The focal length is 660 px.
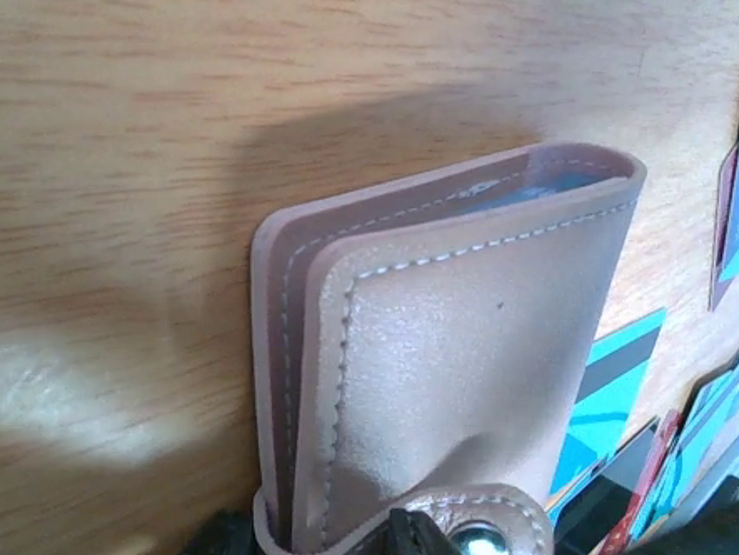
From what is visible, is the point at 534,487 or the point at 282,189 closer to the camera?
the point at 282,189

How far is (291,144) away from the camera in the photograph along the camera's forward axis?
0.078m

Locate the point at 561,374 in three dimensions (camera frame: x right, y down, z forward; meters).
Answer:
(0.034, 0.017, 0.118)

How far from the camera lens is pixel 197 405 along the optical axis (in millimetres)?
80

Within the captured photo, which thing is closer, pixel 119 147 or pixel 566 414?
pixel 119 147

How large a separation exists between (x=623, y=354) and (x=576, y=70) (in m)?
0.110

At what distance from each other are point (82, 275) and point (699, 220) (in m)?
0.203

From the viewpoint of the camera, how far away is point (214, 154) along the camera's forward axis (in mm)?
70

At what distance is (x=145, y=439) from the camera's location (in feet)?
0.247

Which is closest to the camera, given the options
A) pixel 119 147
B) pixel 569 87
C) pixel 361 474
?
pixel 119 147

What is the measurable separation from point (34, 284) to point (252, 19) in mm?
35

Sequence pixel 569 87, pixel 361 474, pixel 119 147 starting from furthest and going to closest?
pixel 569 87, pixel 361 474, pixel 119 147

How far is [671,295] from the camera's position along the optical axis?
22.2 cm

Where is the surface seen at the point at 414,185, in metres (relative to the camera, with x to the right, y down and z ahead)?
(0.006, -0.013, 0.092)

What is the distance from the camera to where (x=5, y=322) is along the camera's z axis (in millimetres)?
58

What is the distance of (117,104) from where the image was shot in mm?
60

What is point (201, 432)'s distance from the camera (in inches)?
3.23

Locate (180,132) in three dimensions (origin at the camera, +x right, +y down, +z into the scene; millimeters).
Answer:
(-19, -15, 66)

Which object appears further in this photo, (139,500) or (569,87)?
(569,87)

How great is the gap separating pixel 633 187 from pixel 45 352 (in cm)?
8.6

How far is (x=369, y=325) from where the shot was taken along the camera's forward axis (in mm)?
75

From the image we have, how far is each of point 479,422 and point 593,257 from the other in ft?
0.105

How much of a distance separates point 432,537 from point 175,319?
42mm
